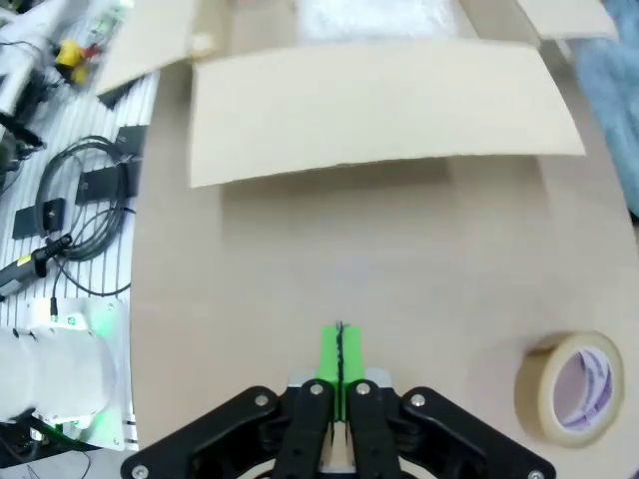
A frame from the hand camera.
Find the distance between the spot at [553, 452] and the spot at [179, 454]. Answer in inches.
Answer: About 13.3 inches.
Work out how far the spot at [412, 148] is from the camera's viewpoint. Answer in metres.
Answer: About 0.241 metres.
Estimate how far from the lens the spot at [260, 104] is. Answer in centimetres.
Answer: About 27.5 centimetres.
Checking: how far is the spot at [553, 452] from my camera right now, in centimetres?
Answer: About 24.4 centimetres.
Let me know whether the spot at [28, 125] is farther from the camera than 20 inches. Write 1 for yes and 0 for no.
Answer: 1
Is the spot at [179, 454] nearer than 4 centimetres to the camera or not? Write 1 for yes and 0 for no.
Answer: 0
